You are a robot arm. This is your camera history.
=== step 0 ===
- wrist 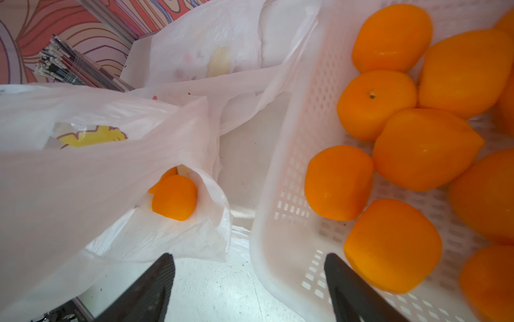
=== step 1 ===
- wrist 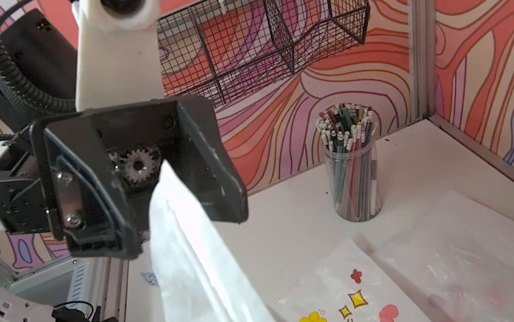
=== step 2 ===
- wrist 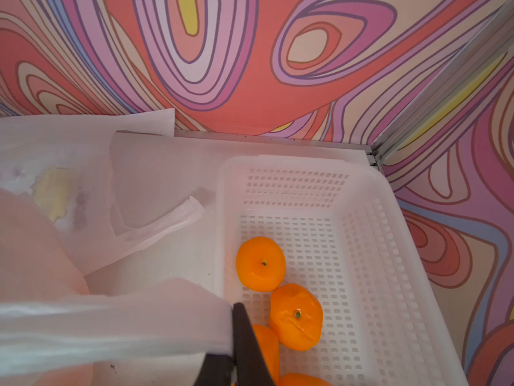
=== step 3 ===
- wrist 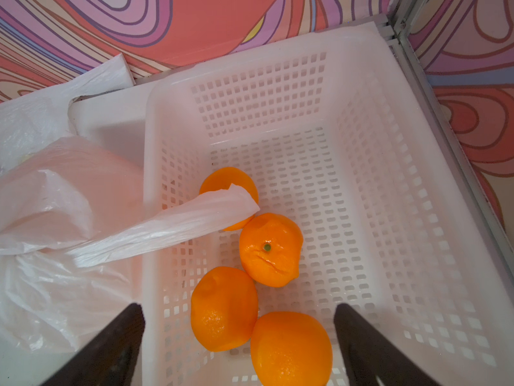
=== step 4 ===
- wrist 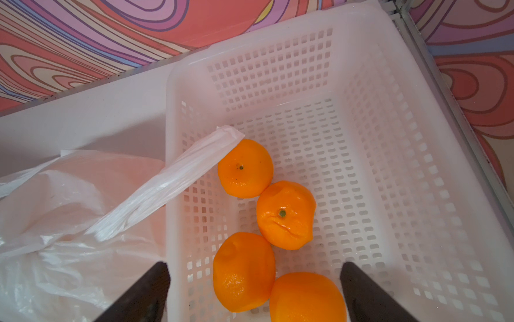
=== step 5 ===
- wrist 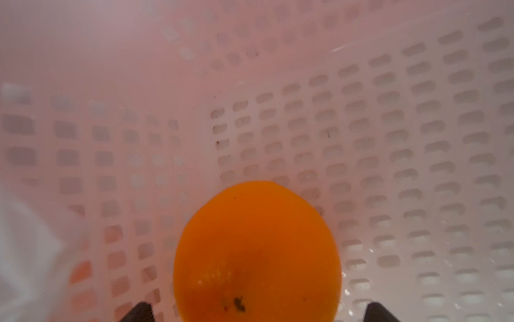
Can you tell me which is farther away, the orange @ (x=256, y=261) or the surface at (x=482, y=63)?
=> surface at (x=482, y=63)
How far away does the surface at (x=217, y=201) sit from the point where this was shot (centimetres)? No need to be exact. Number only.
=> 10
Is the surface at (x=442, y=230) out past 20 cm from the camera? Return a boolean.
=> False
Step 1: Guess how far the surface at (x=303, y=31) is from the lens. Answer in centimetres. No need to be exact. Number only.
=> 65
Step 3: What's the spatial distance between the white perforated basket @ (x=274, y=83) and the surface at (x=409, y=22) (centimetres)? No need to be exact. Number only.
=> 30
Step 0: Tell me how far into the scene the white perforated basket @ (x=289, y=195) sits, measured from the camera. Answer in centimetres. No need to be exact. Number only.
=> 19
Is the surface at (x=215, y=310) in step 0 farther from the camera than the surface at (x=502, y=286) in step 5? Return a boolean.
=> True
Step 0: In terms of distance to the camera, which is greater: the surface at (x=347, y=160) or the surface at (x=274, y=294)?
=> surface at (x=347, y=160)
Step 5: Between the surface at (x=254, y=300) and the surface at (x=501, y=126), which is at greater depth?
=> surface at (x=501, y=126)
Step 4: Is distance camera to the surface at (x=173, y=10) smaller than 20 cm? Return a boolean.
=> False
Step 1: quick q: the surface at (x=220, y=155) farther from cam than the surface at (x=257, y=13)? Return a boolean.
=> False
